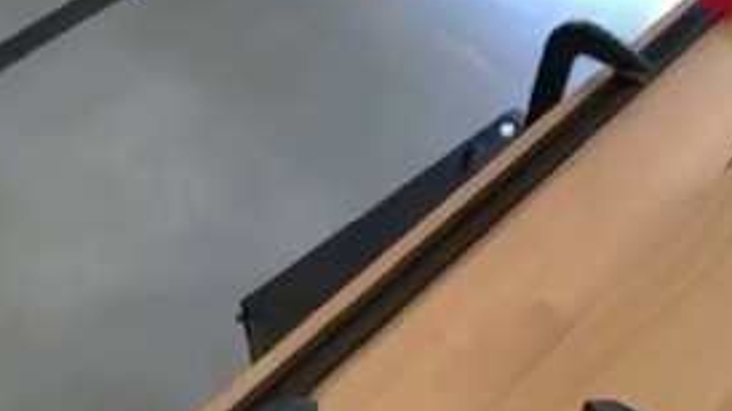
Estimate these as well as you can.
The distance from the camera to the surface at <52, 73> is 1.814 meters.
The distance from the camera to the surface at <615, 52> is 0.648 meters.
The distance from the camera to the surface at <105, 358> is 1.422 meters.
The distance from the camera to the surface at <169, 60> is 1.849 meters.
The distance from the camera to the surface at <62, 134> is 1.715 meters.
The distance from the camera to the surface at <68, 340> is 1.441 meters.
